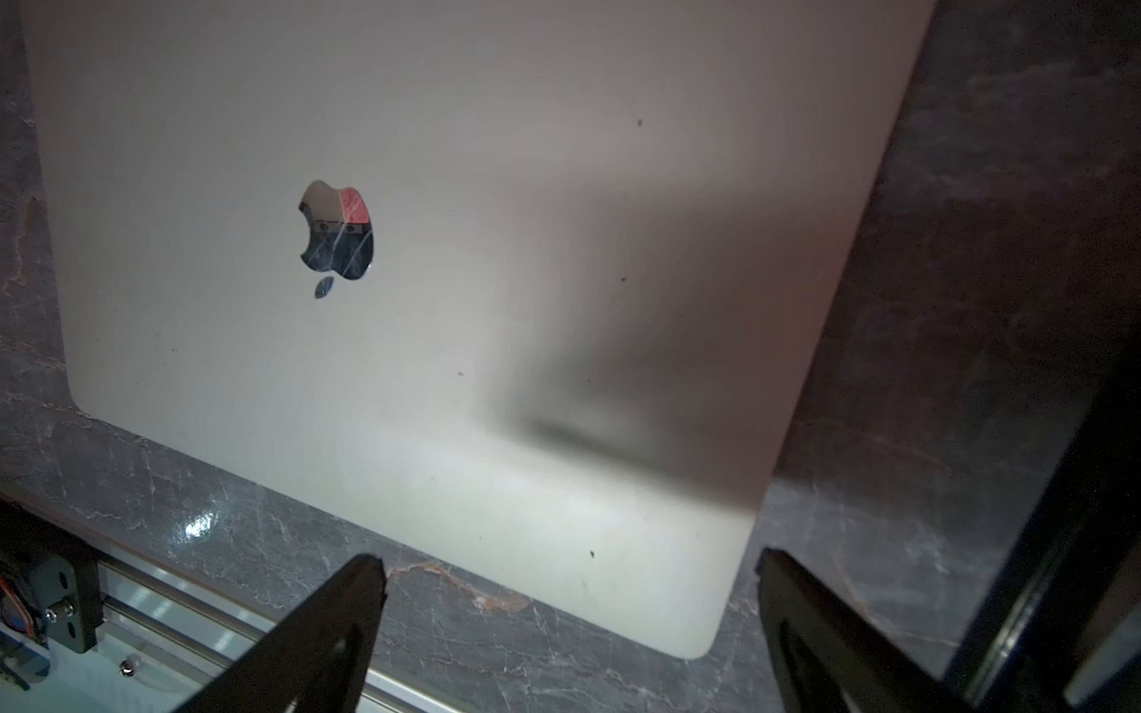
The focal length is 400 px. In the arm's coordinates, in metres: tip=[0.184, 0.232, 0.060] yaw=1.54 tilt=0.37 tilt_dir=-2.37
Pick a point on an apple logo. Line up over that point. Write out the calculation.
Apple logo: pixel (334, 211)
Spot straight below the gripper: (599, 486)
Gap right in the image ≈ -0.094 m
Gap up in the image ≈ 0.084 m
Image right, in the arm's axes = (cos(yaw), sin(yaw)) = (cos(1.54), sin(1.54)) = (0.031, 1.000)
Image up, in the arm's axes = (-sin(yaw), cos(yaw)) = (-1.000, 0.031)
Move = gap right * image right + gap up * image up = -0.094 * (0.031, 1.000) + 0.084 * (-1.000, 0.031) = (-0.087, -0.091) m
Goal = tip + move = (0.184, 0.232) + (-0.087, -0.091) = (0.097, 0.141) m
Length of the move = sqrt((-0.087)^2 + (-0.091)^2) = 0.126 m
Lined up before the move (within 0.02 m)? 0.126 >= 0.02, so no
